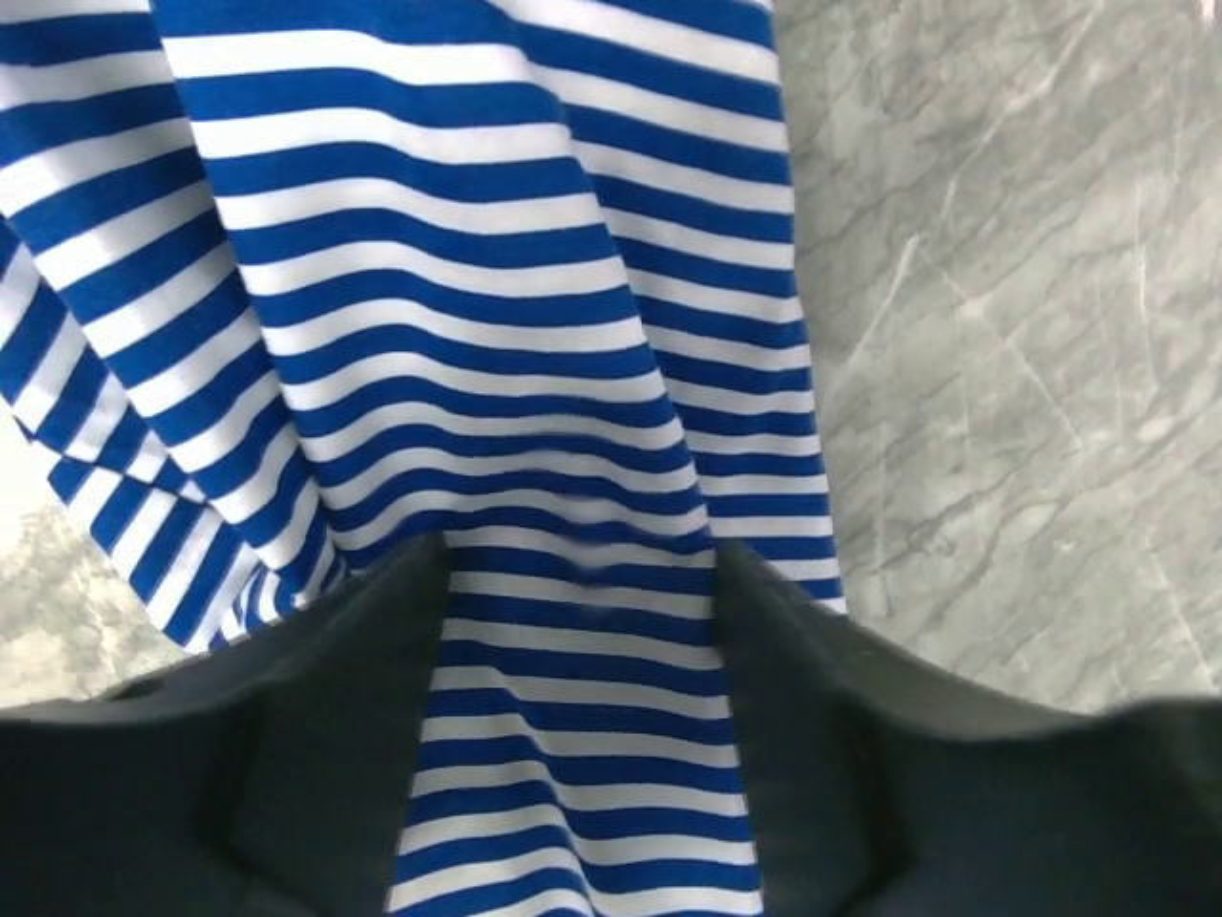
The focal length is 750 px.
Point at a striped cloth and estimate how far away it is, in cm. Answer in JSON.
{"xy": [371, 272], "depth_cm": 11.7}
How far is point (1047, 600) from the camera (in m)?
0.19
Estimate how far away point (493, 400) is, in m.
0.13
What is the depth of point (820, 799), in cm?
7.5
